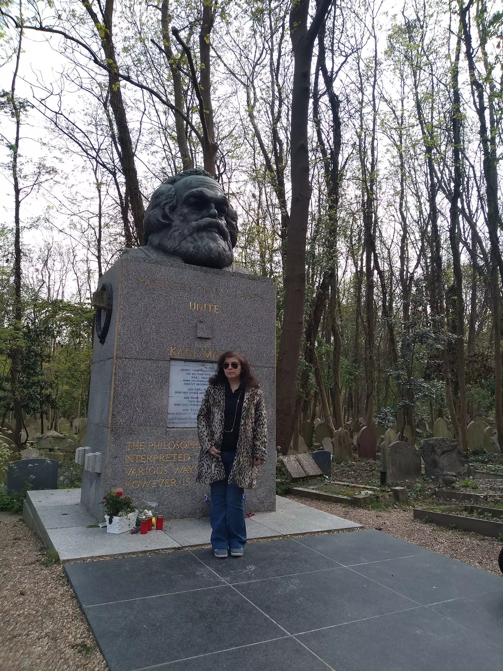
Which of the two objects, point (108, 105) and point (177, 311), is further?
point (108, 105)

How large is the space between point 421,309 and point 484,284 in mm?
3950

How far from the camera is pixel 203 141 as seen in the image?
12023mm

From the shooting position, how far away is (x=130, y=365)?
5.35 metres

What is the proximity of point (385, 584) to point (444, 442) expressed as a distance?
22.8ft

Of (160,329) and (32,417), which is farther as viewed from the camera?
(32,417)

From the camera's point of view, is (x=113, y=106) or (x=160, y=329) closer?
(x=160, y=329)

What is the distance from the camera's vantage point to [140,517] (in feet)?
16.1

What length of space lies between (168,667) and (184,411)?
322 centimetres

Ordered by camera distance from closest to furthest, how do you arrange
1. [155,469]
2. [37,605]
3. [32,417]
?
1. [37,605]
2. [155,469]
3. [32,417]

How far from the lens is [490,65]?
35.0ft

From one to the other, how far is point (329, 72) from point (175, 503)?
564 inches

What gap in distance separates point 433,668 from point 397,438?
12.2 m

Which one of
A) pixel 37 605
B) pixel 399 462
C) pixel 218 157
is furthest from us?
pixel 218 157

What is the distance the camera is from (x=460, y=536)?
5.71 metres

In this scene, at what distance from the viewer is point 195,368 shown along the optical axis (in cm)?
570

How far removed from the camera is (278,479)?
8.37 meters

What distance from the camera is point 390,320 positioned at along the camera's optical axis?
14922 millimetres

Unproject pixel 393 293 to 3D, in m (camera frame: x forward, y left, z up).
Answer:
(21.14, -6.26, 1.86)

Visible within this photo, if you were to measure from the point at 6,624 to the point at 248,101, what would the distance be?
17458mm

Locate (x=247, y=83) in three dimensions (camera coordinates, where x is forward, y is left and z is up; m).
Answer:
(17.03, 0.13, 8.94)

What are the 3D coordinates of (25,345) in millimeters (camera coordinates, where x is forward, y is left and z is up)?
(13977, 6573, -298)

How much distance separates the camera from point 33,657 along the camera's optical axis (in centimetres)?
261
